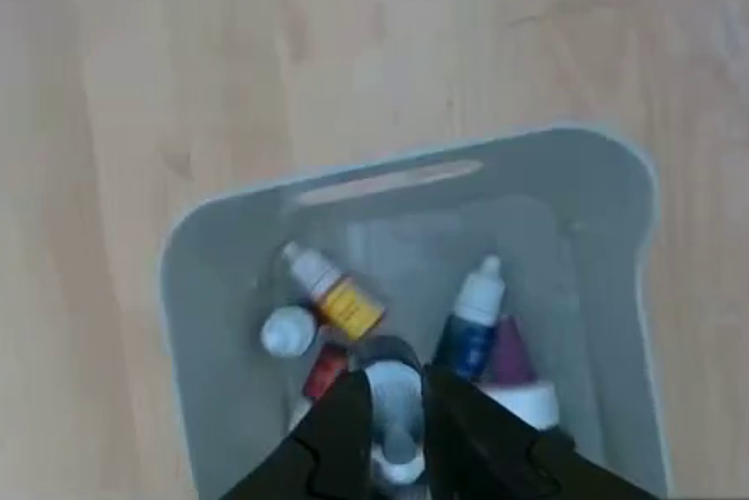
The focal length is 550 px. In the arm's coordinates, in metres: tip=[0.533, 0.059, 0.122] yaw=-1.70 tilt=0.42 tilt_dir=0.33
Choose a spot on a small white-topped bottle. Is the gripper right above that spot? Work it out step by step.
Small white-topped bottle: pixel (396, 460)
Going straight down, the gripper lands at: (389, 382)
Offset right in the image ≈ 0.002 m
Offset up in the image ≈ -0.014 m
Image right, in the arm's axes = (cos(yaw), sin(yaw)) = (cos(-1.70), sin(-1.70)) = (-0.129, -0.992)
Image up, in the arm's axes = (-sin(yaw), cos(yaw)) = (0.992, -0.129)
Move = offset right * image right + offset up * image up = 0.002 * (-0.129, -0.992) + (-0.014) * (0.992, -0.129) = (-0.014, 0.000) m
Goal = tip + move = (0.533, 0.059) + (-0.014, 0.000) = (0.519, 0.059) m
Length of the move = sqrt((-0.014)^2 + 0.000^2) = 0.014 m
Lined up (within 0.02 m)? 0.014 < 0.02, so yes
